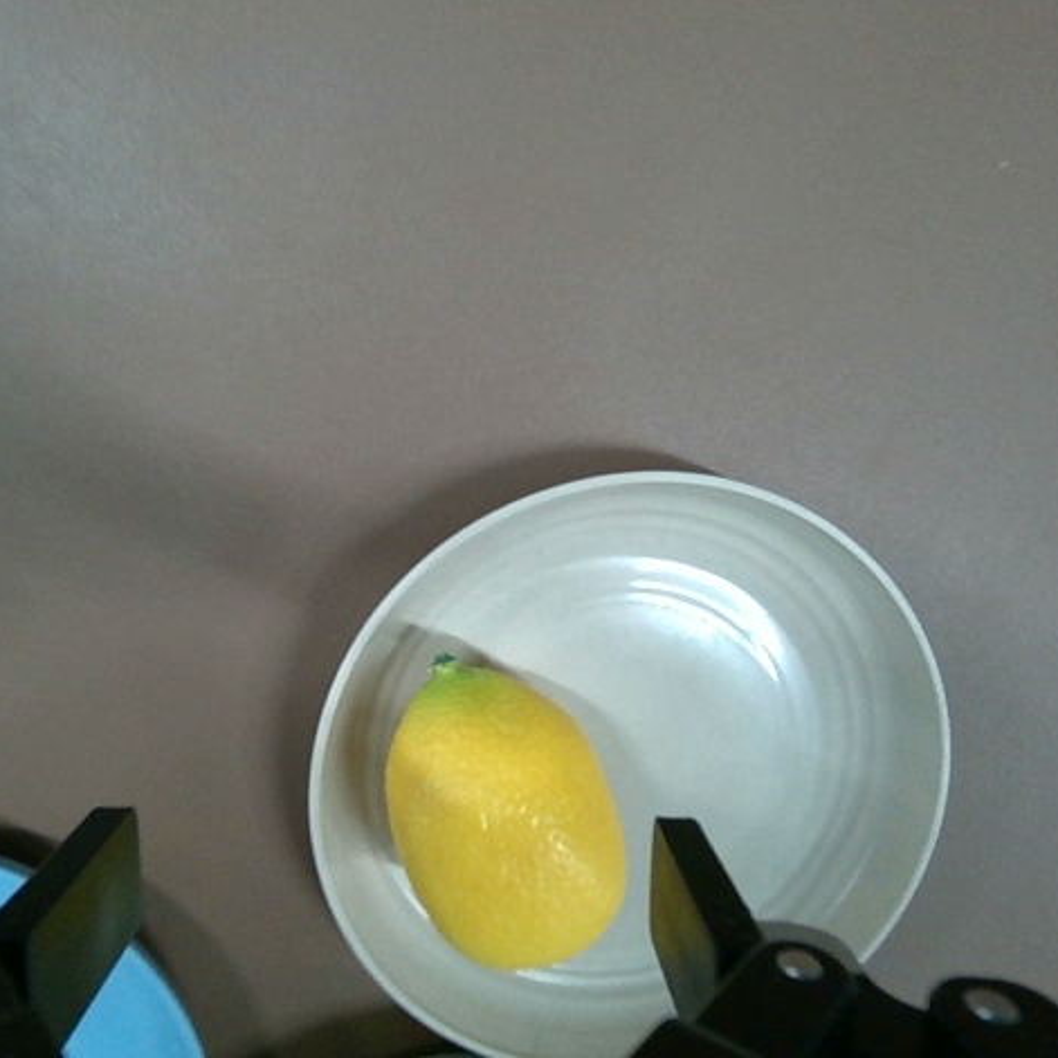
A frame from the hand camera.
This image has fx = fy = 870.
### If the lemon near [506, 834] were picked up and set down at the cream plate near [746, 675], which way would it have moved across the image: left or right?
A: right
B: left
A

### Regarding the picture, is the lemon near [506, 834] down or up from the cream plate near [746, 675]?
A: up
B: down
B

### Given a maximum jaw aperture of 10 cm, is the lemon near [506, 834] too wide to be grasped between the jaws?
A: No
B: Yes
A

